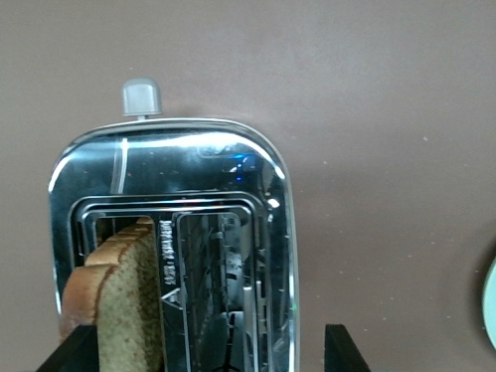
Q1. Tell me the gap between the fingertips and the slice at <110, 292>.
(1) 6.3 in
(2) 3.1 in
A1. (2) 3.1 in

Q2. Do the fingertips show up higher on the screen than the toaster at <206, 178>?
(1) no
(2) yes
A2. (1) no

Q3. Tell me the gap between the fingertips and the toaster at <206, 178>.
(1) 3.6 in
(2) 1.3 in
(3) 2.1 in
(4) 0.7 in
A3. (1) 3.6 in

